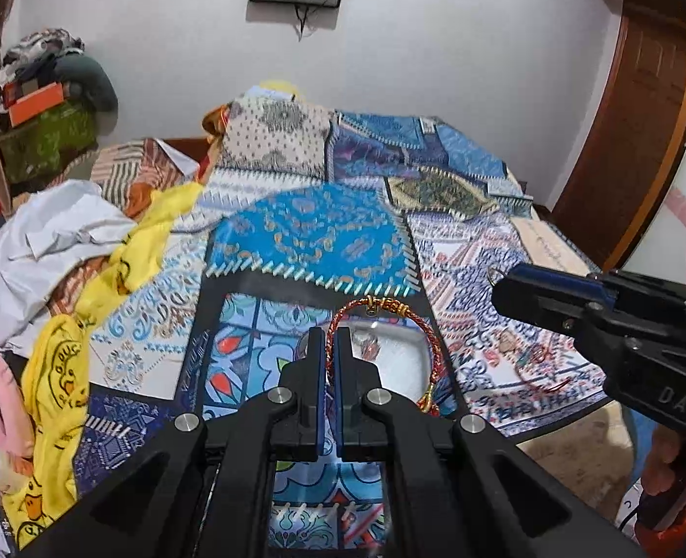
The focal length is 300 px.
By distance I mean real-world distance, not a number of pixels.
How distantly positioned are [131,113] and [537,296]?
1753mm

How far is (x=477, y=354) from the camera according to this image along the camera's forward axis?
214mm

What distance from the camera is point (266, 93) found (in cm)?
61.8

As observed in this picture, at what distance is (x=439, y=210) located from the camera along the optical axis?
41.4cm

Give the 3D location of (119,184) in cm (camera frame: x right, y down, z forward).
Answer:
(-64.5, -26.3, 65.7)

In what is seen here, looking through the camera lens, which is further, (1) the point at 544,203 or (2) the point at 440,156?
(1) the point at 544,203

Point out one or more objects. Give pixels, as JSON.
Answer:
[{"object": "clear plastic tray", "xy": [396, 362]}, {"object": "red thread bracelet", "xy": [535, 362]}]

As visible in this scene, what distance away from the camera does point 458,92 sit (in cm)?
131.2

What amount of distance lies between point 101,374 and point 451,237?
0.431 m

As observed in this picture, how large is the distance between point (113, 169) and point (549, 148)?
2.439m

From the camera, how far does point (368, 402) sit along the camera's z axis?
0.260ft

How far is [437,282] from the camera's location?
0.320 meters

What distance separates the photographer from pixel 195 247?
0.887ft

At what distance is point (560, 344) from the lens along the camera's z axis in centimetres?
22.6

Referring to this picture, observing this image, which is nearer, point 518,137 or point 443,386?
point 443,386

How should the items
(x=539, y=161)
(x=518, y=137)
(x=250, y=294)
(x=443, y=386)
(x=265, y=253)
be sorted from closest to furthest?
1. (x=443, y=386)
2. (x=250, y=294)
3. (x=265, y=253)
4. (x=518, y=137)
5. (x=539, y=161)

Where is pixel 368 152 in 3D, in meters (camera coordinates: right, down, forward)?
(0.061, -0.296, 0.659)

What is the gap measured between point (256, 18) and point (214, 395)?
146.9 cm
